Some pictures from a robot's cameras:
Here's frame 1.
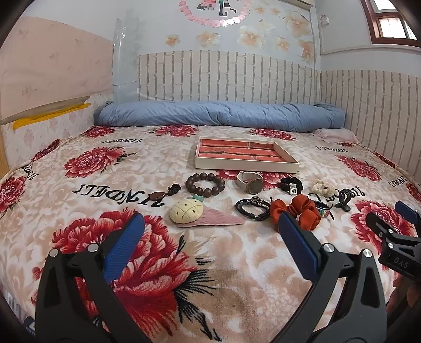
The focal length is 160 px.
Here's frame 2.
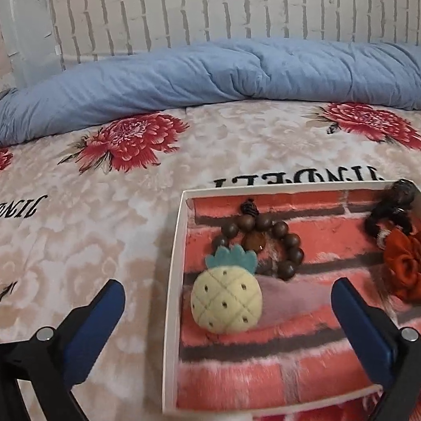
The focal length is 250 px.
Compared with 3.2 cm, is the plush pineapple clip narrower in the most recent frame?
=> no
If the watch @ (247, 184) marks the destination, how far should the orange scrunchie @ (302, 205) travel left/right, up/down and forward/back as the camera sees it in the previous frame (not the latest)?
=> 8.1 cm left, 2.9 cm up, 11.3 cm forward
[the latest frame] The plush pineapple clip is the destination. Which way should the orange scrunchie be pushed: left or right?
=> left
